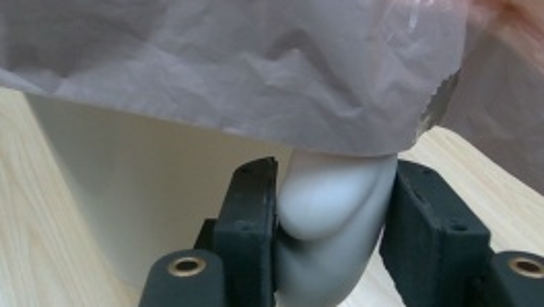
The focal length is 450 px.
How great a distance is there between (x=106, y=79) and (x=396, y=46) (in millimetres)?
48

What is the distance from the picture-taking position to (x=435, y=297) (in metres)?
0.076

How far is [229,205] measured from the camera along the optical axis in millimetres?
84

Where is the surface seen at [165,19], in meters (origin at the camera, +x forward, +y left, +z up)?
(0.071, 0.016, 0.021)

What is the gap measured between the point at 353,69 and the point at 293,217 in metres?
0.028

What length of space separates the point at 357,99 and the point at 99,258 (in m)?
0.269

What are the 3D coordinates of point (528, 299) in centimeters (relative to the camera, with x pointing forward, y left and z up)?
(6.1, -3.6, -2.1)

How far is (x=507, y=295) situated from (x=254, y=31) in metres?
0.054

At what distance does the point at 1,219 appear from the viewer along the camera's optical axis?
1.011ft

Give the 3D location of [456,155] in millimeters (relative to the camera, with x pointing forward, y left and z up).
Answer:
(420, -177, -2)

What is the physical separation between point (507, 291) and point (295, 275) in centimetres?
3.8

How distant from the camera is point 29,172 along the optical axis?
13.30 inches

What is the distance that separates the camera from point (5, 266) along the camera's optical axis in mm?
285

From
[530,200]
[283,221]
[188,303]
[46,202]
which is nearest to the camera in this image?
[188,303]

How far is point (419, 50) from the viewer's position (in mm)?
71

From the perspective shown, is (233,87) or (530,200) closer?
(233,87)

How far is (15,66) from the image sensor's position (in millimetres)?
76

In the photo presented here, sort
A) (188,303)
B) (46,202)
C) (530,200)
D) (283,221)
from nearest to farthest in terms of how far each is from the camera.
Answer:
(188,303)
(283,221)
(46,202)
(530,200)

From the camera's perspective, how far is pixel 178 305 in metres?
0.061

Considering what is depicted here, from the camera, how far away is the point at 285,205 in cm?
8.2

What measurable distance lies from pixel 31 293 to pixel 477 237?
11.00 inches

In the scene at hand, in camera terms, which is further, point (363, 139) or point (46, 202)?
point (46, 202)
